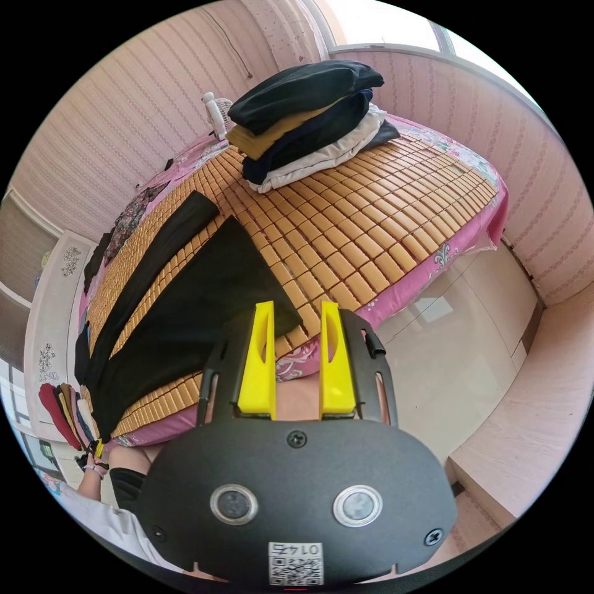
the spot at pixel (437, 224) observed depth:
181 mm
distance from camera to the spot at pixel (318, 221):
236 mm
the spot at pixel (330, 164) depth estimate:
259 mm
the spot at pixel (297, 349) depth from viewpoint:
199 mm
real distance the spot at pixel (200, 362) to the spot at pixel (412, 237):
338 mm
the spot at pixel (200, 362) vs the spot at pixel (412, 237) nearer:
the spot at pixel (412, 237)
